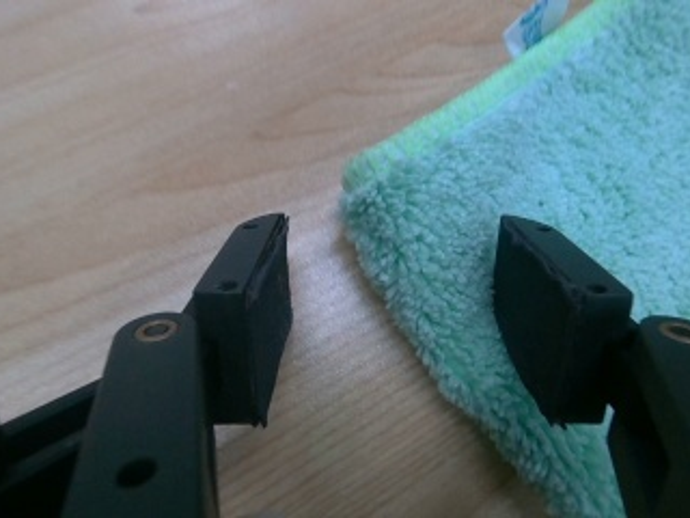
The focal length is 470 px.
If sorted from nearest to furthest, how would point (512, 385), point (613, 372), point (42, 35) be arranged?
point (613, 372) < point (512, 385) < point (42, 35)

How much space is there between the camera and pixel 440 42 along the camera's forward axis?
14.0cm

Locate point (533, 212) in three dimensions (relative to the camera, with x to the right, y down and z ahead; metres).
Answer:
(0.045, -0.011, 0.110)

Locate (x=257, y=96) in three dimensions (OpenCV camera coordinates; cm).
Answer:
(-2.4, -4.6, 13.2)

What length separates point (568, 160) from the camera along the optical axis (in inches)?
4.56

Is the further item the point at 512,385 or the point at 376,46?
the point at 376,46

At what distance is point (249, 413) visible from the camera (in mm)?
77

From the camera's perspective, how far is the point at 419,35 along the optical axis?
14.1cm

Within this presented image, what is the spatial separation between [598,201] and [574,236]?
0.013m

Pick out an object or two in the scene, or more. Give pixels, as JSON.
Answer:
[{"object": "small white label", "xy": [533, 22]}]

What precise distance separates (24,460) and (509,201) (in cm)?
10.3

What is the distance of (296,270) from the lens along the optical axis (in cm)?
11.7

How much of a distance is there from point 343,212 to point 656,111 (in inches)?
3.58

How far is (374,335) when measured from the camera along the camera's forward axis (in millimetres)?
112

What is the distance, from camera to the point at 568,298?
73mm

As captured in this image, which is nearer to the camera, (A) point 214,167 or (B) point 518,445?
(B) point 518,445

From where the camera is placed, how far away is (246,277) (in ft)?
0.248

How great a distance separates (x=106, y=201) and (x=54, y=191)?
0.53 inches
